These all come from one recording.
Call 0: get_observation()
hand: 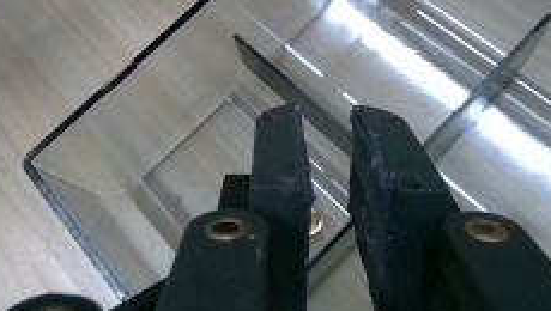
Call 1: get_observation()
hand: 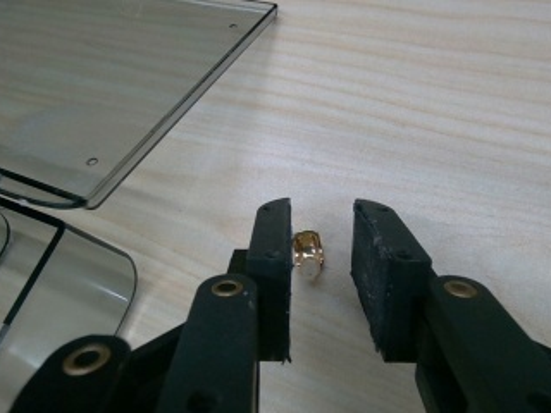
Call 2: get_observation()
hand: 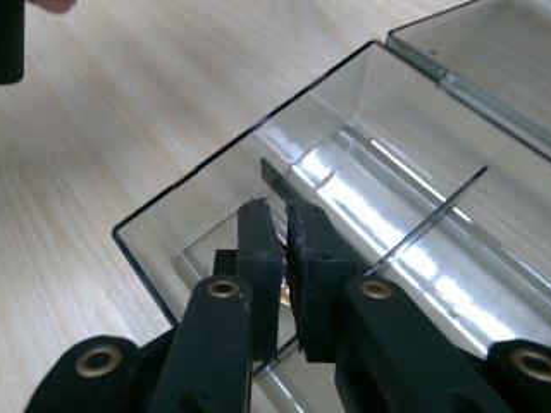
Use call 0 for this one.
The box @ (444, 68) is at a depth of 15.7 centimeters.
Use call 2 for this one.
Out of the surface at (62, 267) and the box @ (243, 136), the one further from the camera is the surface at (62, 267).
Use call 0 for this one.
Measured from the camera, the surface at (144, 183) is 16.5 centimeters away.
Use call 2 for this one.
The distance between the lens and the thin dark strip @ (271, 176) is 16.3 centimeters.
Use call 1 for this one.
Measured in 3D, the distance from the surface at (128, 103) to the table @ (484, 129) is 14.5 centimeters.
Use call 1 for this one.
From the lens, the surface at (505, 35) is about 14.2 centimeters away.
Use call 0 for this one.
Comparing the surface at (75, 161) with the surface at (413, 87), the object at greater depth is the surface at (413, 87).
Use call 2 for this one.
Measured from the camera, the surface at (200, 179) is 13.1 centimeters away.
